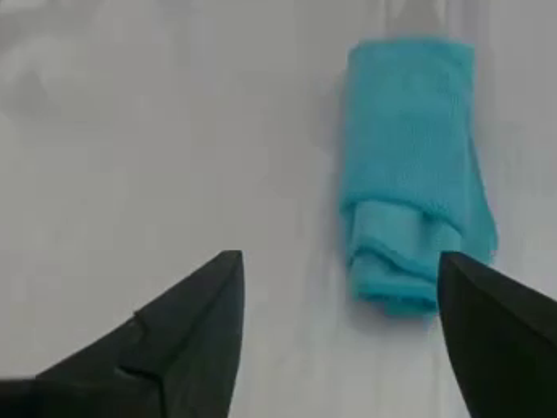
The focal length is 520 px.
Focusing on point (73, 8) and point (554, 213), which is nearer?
point (554, 213)

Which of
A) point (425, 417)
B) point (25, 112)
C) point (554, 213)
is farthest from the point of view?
point (25, 112)

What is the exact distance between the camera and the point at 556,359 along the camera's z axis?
0.216ft

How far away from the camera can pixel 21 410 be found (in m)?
0.036

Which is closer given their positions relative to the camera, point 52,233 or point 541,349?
point 541,349

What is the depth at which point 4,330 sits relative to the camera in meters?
0.279

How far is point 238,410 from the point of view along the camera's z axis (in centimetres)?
25.3

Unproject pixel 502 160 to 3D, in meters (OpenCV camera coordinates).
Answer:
(0.139, -0.030, 0.320)

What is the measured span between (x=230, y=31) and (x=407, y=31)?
0.441 feet

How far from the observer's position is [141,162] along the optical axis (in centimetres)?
33.2

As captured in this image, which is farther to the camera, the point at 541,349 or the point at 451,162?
the point at 451,162

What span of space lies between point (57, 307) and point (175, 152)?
0.114 m

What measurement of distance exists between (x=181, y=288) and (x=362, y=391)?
0.627ft

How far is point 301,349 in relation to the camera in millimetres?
266

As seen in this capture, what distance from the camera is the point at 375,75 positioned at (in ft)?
1.016

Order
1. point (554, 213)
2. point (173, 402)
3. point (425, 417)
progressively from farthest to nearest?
point (554, 213)
point (425, 417)
point (173, 402)

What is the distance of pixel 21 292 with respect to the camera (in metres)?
0.289

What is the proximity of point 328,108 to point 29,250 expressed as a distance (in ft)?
0.664

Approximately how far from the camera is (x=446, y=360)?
25.9cm

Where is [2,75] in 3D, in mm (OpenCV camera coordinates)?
(-200, -98, 379)

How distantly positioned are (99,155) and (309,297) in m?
0.164

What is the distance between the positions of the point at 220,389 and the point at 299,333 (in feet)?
0.617

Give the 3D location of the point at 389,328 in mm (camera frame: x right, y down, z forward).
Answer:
(57, 61, 269)
